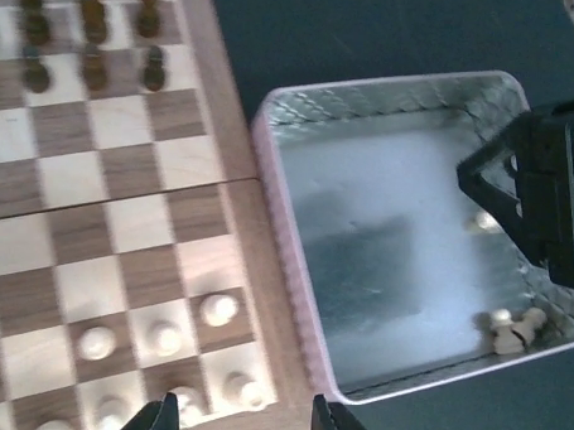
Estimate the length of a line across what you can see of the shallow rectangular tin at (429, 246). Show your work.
True span ≈ 17.8 cm
Endpoints: (387, 78), (462, 378)
Span in pixels = sqrt((462 - 387)^2 + (378 - 78)^2) = 309 px
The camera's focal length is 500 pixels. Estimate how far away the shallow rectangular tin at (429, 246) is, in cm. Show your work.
Depth = focal length * true span / span in pixels = 500 * 17.8 / 309 = 28.8 cm
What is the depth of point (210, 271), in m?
0.261
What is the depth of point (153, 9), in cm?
26.8
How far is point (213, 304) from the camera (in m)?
0.248
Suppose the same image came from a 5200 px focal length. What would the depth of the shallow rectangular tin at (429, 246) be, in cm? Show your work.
Depth = focal length * true span / span in pixels = 5200 * 17.8 / 309 = 299.5 cm
